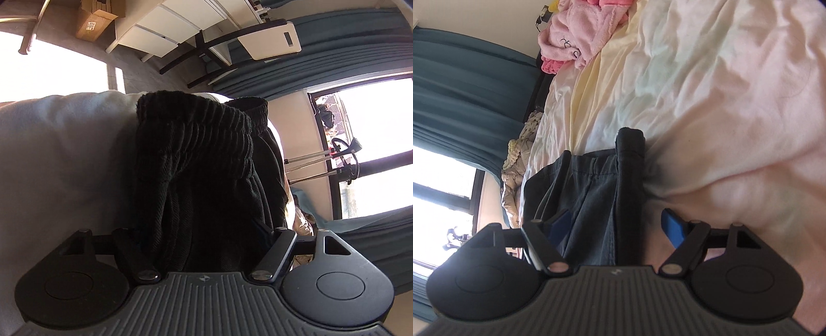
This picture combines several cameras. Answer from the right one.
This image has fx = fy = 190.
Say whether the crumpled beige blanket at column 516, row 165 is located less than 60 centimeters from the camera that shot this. nope
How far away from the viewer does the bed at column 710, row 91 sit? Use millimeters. 143 millimeters.
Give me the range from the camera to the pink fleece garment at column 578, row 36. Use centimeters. Maybe 40.8 centimeters.
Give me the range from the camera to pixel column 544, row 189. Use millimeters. Depth: 438 millimeters.
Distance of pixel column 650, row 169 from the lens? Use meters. Its depth is about 0.193 meters.
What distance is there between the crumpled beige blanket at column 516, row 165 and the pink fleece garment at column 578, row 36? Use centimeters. Estimated: 100.4 centimeters.
